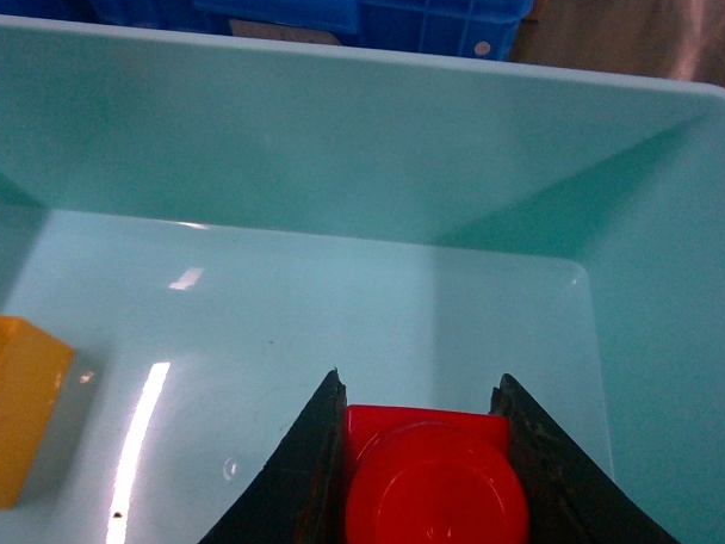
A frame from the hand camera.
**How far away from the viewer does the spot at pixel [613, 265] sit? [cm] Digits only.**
20.5

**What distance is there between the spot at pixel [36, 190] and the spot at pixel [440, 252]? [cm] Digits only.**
19.7

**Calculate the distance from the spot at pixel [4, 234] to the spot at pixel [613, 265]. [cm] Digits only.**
28.7

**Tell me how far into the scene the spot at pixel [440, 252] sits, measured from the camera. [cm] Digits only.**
24.1

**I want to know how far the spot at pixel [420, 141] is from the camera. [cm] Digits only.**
18.2

